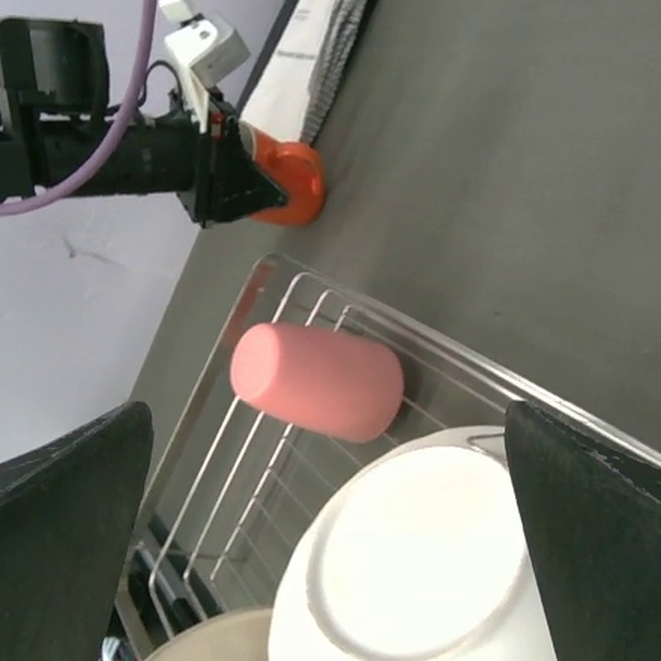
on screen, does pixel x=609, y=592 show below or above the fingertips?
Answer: below
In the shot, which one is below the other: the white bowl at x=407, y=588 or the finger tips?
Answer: the white bowl at x=407, y=588
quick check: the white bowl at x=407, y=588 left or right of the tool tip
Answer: right
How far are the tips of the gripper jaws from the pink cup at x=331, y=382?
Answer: approx. 23.8 centimetres
